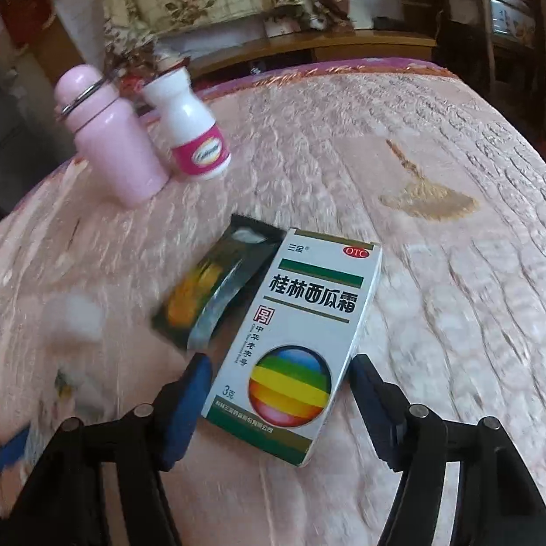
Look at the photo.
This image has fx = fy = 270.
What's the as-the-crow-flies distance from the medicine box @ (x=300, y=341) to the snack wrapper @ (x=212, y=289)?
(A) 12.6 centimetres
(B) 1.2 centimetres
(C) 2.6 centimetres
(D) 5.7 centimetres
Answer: (D) 5.7 centimetres
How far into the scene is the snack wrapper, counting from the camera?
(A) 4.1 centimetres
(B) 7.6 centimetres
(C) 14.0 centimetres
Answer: (C) 14.0 centimetres
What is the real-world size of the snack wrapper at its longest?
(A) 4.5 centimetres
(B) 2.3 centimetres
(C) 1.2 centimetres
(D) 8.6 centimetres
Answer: (D) 8.6 centimetres
